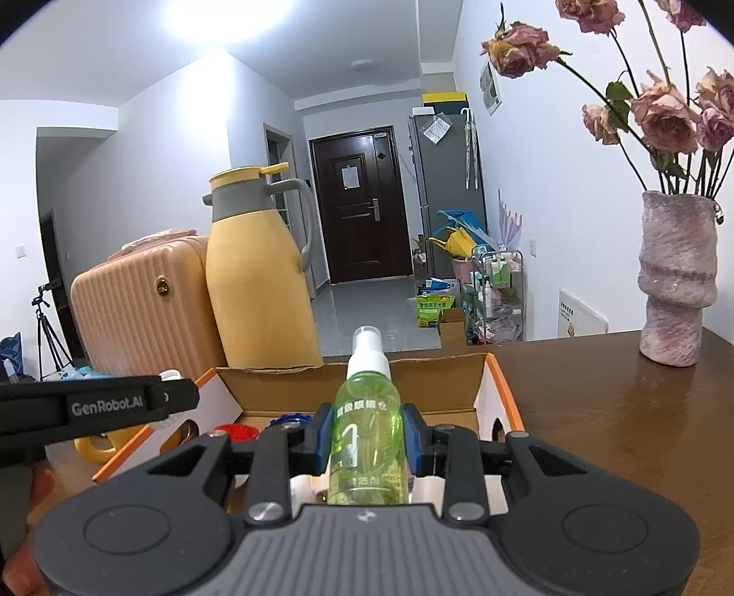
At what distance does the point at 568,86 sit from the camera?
79.4 centimetres

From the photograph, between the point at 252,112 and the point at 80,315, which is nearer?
the point at 80,315

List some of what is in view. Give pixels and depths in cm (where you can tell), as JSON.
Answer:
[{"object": "box", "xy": [306, 389], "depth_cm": 38.3}, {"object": "brown table", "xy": [620, 413], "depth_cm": 29.5}, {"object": "green spray bottle", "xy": [369, 440], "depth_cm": 11.4}, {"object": "pink vase", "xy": [677, 280]}]

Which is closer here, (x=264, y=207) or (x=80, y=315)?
(x=264, y=207)

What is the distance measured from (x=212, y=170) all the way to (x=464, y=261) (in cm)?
213.5

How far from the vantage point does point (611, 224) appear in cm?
80.2

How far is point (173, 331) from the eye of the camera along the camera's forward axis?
1.428ft

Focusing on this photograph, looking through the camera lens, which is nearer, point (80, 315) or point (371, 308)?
point (80, 315)

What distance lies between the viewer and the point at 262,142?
9.600ft

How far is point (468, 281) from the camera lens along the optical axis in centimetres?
235.8

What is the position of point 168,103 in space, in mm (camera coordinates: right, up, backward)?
(-1798, 2051, -2159)

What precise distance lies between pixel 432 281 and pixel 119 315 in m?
2.596

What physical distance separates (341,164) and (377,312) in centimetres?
227.0

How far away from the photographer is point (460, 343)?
6.736ft

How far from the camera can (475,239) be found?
92.54 inches

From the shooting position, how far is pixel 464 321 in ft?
6.717

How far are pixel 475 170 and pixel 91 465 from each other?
117.64 inches

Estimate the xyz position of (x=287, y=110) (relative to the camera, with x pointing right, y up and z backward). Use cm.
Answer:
(-101.0, 275.8, -353.9)
